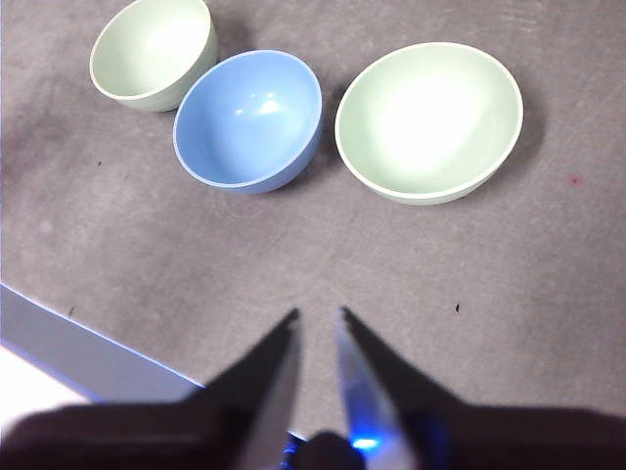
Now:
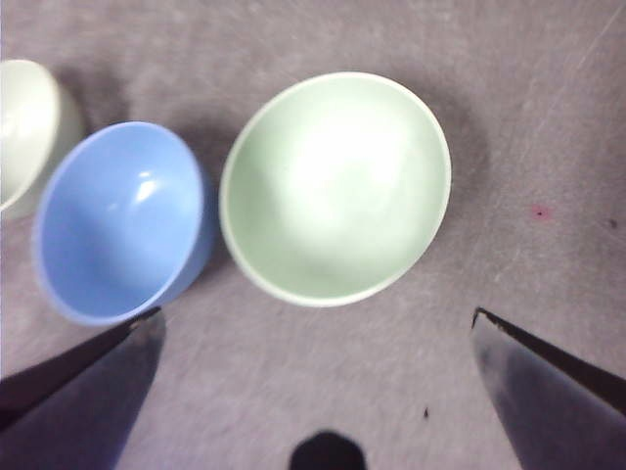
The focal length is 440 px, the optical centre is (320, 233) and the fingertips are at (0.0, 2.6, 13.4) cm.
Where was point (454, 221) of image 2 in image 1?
[507, 176]
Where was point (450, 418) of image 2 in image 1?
[476, 313]
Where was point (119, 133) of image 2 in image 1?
[260, 56]
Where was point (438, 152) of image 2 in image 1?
[512, 114]
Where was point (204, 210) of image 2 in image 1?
[319, 124]
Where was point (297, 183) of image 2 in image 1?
[387, 126]
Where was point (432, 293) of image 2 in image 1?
[480, 224]
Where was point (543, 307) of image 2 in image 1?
[565, 246]
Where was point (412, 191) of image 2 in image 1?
[481, 144]
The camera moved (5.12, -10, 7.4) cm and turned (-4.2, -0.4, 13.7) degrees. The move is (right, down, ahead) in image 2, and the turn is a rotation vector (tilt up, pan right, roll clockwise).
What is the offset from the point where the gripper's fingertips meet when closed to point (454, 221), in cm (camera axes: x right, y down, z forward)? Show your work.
In image 1: (507, 176)
Lens distortion: small
Without the rotation = (507, 176) rotated by (4.2, 0.4, -13.7) degrees = (491, 99)
Shift in y = 99 - 221 = -122 px
Pixels from centre = 99 - 233 = -134 px
Depth = (focal length * move down - pixels from centre * move ahead) / shift = (440 * (-10) - (-134) * 7.4) / (-122) = (-4400 - (-991.6)) / (-122) = -3408.4 / (-122) = 27.9 cm
Right of the camera = (x - centre x) * depth / focal length = (454 - 320) * 27.9 / 440 = 8.5 cm
Down from the camera = (y - centre y) * depth / focal length = (221 - 233) * 27.9 / 440 = -0.8 cm
From the fingertips = (right, down, depth) - fingertips = (8.5, -0.8, 27.9) - (0.0, 2.6, 13.4) = (8.5, -3.4, 14.5) cm
Would closing now pinch that exact spot? no
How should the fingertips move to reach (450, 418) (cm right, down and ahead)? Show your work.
In image 1: (476, 313)
Lens distortion: small
Without the rotation = (476, 313) rotated by (4.2, 0.4, -13.7) degrees = (489, 241)
Shift in y = 241 - 418 = -177 px
Pixels from centre = 241 - 233 = 8 px
Depth = (focal length * move down - pixels from centre * move ahead) / shift = (440 * (-10) - 8 * 7.4) / (-177) = (-4400 - 59.2) / (-177) = -4459.2 / (-177) = 25.2 cm
Right of the camera = (x - centre x) * depth / focal length = (450 - 320) * 25.2 / 440 = 7.4 cm
Down from the camera = (y - centre y) * depth / focal length = (418 - 233) * 25.2 / 440 = 10.6 cm
From the fingertips = (right, down, depth) - fingertips = (7.4, 10.6, 25.2) - (0.0, 2.6, 13.4) = (7.4, 8.0, 11.8) cm
Would closing now pinch that exact spot? no
